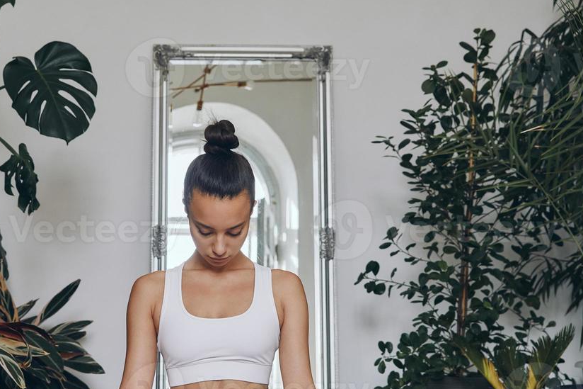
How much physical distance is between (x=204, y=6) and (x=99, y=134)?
0.74 meters

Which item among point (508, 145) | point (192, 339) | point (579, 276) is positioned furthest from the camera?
point (579, 276)

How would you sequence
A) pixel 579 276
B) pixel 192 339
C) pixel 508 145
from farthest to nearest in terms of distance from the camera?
pixel 579 276
pixel 508 145
pixel 192 339

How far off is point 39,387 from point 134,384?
166 centimetres

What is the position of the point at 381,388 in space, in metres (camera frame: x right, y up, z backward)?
(0.34, -0.73, -3.20)

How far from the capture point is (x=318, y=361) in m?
3.63

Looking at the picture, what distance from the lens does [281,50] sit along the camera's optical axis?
382 centimetres

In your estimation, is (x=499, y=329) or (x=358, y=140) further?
(x=358, y=140)

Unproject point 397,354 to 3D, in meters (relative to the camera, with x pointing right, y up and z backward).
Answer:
(0.39, -0.59, -3.18)

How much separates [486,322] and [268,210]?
3.42ft

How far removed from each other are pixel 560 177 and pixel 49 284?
209cm

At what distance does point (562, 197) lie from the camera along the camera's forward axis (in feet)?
9.72

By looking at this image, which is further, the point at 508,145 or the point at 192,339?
the point at 508,145

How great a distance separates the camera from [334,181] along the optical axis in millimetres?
3778

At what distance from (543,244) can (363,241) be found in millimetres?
735

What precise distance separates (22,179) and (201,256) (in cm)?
140

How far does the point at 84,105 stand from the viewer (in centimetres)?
302

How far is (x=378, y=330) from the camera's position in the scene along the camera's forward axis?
3.71 metres

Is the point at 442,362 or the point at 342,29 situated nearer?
the point at 442,362

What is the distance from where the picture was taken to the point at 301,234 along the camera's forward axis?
12.2 ft

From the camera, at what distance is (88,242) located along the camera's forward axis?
3659 mm

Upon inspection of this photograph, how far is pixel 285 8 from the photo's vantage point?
390 cm

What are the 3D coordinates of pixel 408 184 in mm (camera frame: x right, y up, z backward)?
(510, 41, -3836)
